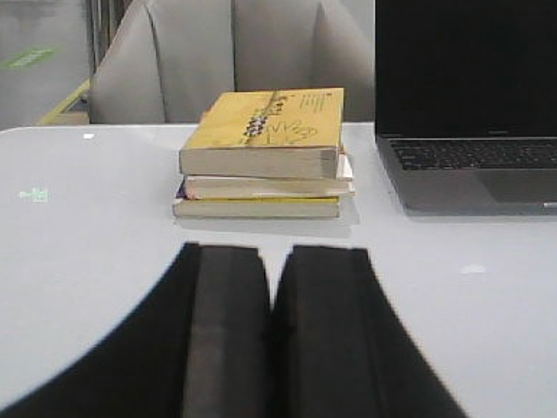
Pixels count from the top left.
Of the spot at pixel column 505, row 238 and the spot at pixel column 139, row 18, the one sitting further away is the spot at pixel column 139, row 18.
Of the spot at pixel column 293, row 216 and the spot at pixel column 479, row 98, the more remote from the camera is the spot at pixel column 479, row 98.
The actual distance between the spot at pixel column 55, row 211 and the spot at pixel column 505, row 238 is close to 40.8 cm.
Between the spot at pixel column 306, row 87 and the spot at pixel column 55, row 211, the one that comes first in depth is the spot at pixel column 55, row 211.
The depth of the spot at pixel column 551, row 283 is 54.1 cm.
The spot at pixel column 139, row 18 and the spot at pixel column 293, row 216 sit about 60.5 cm from each other.
